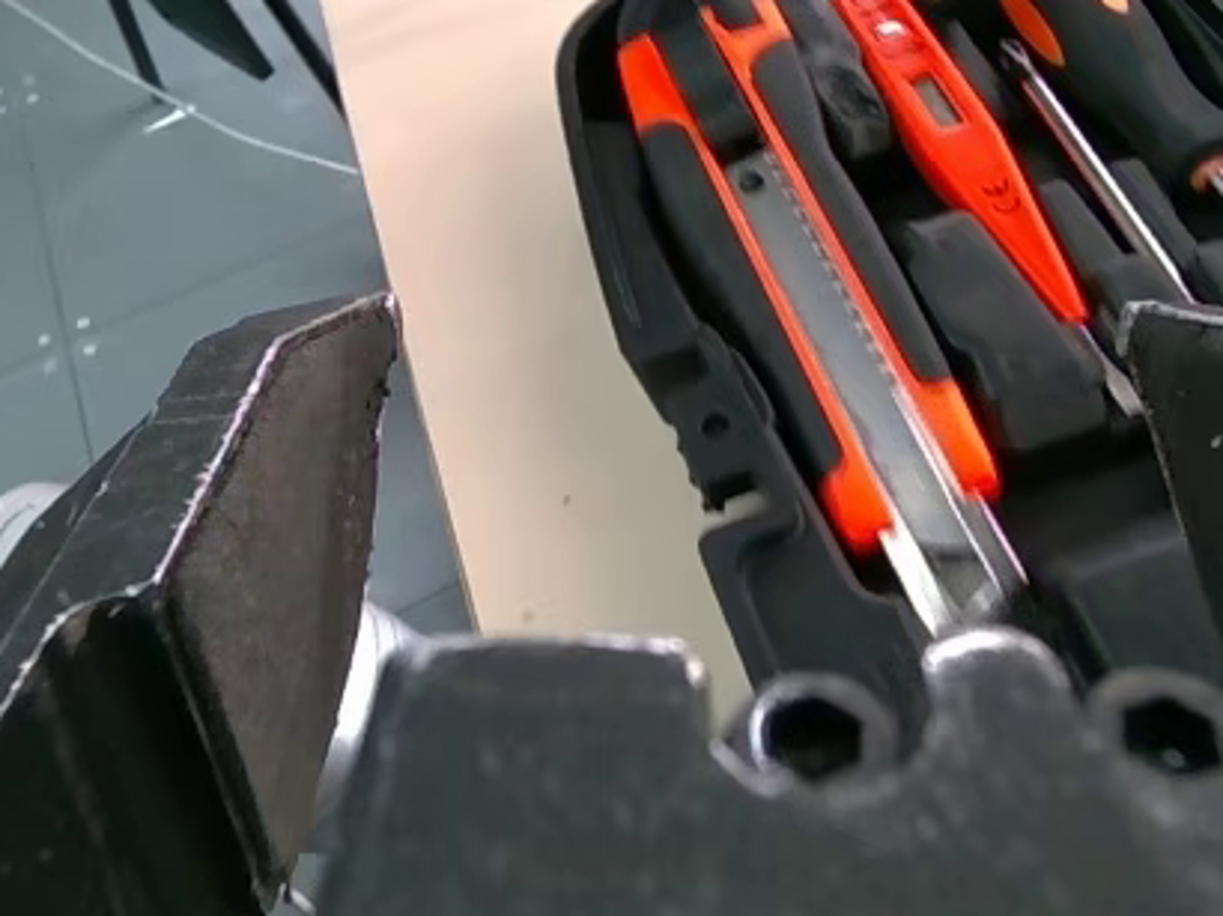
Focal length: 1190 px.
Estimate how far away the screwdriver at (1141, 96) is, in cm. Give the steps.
Real size ≈ 1.9 cm
Edges: (1110, 126), (1178, 63)
Apparent size = √((1178 - 1110)² + (126 - 63)²) = 93 px
Depth = focal length · real size / apparent size = 1190 · 1.9 / 93 = 24.3 cm
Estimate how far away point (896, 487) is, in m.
0.194
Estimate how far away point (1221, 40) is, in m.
0.249
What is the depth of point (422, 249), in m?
0.271
